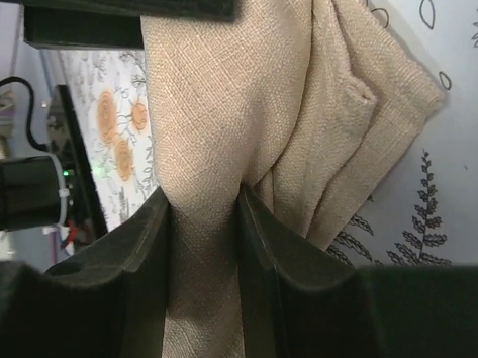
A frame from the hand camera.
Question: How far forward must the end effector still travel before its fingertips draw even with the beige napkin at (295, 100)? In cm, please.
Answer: ~0.8 cm

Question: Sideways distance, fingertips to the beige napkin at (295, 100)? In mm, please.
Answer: right: 28 mm

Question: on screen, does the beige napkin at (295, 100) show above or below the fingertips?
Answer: above

